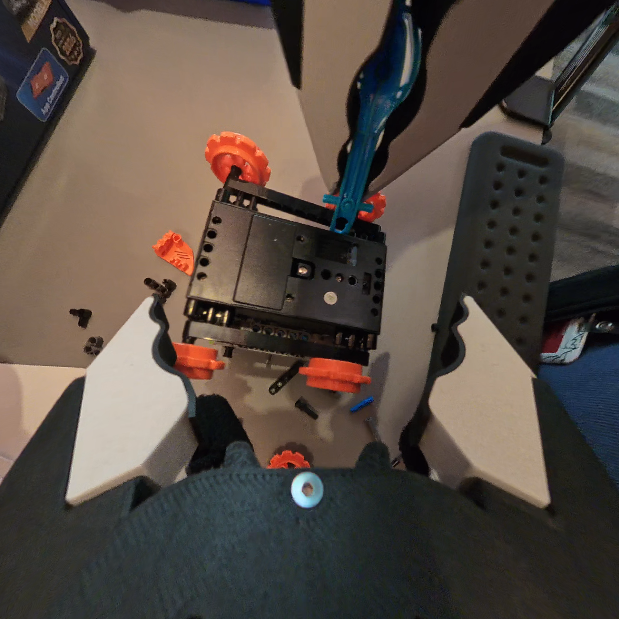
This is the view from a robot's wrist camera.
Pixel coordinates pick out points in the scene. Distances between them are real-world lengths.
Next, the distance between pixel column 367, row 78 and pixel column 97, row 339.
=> 27.0cm
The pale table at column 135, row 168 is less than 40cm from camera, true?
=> yep
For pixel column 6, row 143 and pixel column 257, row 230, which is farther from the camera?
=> pixel column 6, row 143
